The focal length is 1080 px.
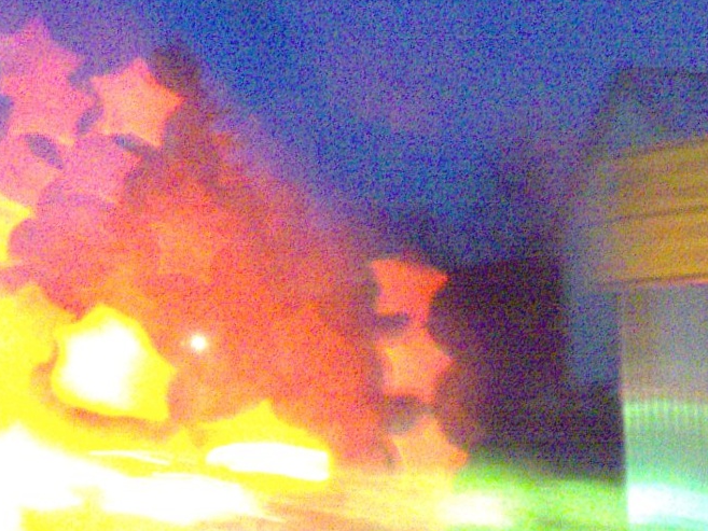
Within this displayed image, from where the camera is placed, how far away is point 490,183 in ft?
159

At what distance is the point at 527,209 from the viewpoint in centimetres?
4543

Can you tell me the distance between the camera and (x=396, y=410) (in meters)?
36.5

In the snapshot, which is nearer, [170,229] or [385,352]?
[385,352]

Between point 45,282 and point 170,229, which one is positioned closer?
point 170,229

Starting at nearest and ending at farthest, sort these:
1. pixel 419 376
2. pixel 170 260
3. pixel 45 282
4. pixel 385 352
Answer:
pixel 385 352 < pixel 419 376 < pixel 170 260 < pixel 45 282

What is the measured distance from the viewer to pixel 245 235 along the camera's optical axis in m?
64.4

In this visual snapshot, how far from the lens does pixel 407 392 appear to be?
137ft

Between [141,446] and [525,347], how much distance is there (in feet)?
83.3

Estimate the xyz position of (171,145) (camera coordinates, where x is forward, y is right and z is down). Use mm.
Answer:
(66573, -10710, -6886)

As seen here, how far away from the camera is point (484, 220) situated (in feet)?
158

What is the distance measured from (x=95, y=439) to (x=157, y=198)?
201 feet

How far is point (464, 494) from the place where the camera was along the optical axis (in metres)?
7.78

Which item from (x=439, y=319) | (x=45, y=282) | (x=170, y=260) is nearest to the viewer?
(x=439, y=319)

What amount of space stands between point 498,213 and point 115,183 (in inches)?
1056

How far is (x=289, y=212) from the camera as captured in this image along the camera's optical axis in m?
73.9

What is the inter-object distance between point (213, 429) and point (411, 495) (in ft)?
11.4

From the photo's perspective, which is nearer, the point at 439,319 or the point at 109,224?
the point at 439,319

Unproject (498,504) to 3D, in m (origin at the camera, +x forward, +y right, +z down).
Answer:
(7.62, 1.05, 1.68)

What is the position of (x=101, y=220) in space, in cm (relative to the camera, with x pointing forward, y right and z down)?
(6716, -1500, -251)

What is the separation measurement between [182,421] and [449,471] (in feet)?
12.5

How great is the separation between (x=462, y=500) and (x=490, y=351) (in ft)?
79.0

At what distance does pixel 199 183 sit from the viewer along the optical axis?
221 ft
